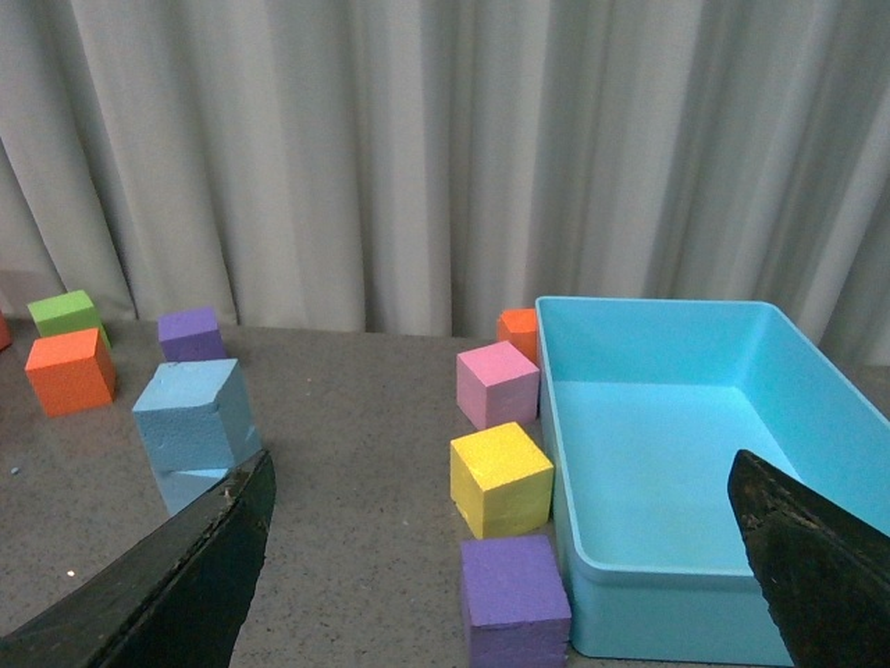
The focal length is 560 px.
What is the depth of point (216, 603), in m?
0.079
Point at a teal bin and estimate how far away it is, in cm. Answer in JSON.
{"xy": [659, 386], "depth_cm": 60.7}
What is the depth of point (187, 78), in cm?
57.8
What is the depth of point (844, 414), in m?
0.429
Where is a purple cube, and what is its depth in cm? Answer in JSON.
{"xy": [518, 613], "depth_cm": 31.0}
